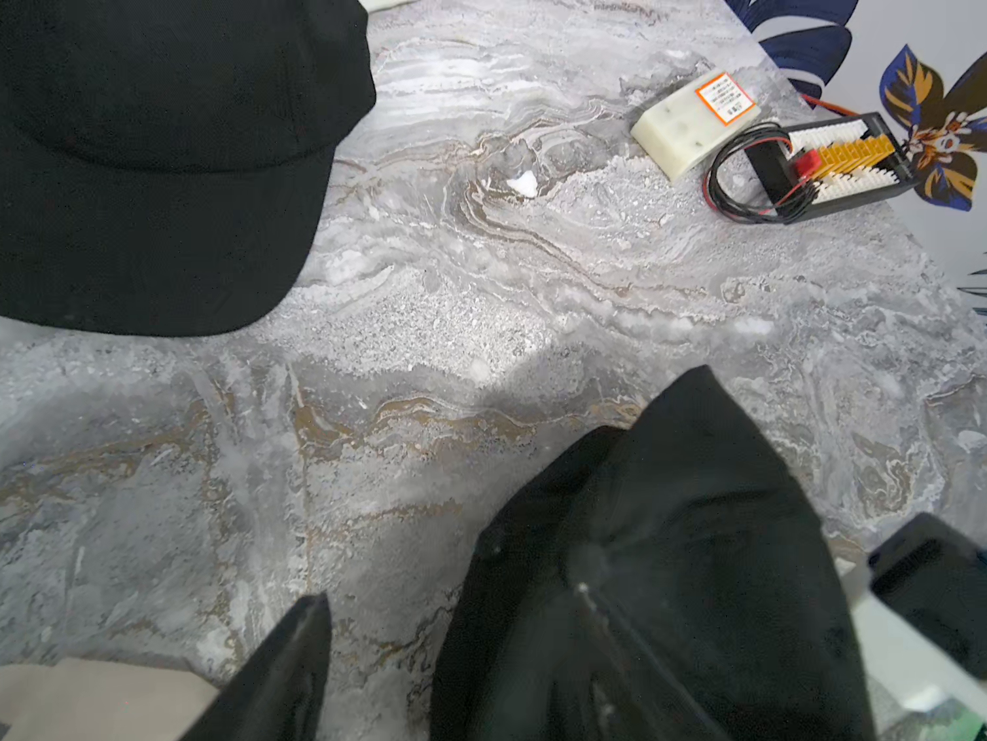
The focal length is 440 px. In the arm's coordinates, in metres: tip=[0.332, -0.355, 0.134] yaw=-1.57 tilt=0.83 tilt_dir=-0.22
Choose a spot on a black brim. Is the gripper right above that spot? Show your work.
Black brim: pixel (64, 241)
Spot straight below the gripper: (395, 577)
Offset right in the picture ≈ -0.157 m
Offset up in the picture ≈ 0.136 m
Picture right, in the arm's axes = (cos(yaw), sin(yaw)) = (cos(-1.57), sin(-1.57)) = (0.001, -1.000)
Picture up, in the arm's axes = (-sin(yaw), cos(yaw)) = (1.000, 0.001)
Move = offset right · picture right + offset up · picture up = -0.157 · (0.001, -1.000) + 0.136 · (1.000, 0.001) = (0.136, 0.157) m
Target = tip + move = (0.332, -0.355) + (0.136, 0.157) = (0.468, -0.198) m
Length of the move = √(0.136² + 0.157²) = 0.208 m
Lined up (within 0.02 m)? 0.208 ≥ 0.02, so no
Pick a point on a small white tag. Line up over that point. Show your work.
Small white tag: pixel (722, 94)
Spot straight below the gripper: (395, 577)
Offset right in the picture ≈ 0.231 m
Offset up in the picture ≈ 0.309 m
Picture right, in the arm's axes = (cos(yaw), sin(yaw)) = (cos(-1.57), sin(-1.57)) = (0.001, -1.000)
Picture up, in the arm's axes = (-sin(yaw), cos(yaw)) = (1.000, 0.001)
Move = offset right · picture right + offset up · picture up = 0.231 · (0.001, -1.000) + 0.309 · (1.000, 0.001) = (0.309, -0.231) m
Target = tip + move = (0.332, -0.355) + (0.309, -0.231) = (0.641, -0.586) m
Length of the move = √(0.309² + (-0.231)²) = 0.386 m
Lined up already (within 0.02 m)? 0.386 ≥ 0.02, so no
